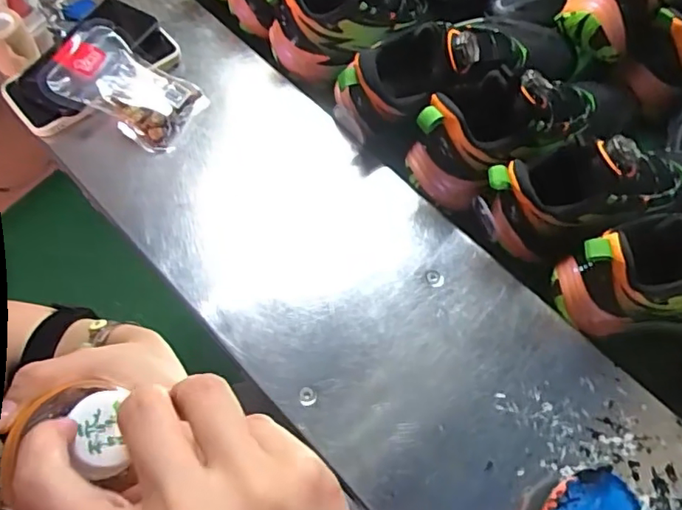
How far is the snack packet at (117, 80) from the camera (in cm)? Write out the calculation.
Opposite edges: (59, 46), (183, 130)
Actual span ≈ 15.0 cm
Span in pixels = √((183 - 59)² + (130 - 46)²) = 150 px
Focal length ≈ 560 px
Distance from the camera = focal length × actual span / span in pixels = 560 × 15.0 / 150 = 56.0 cm
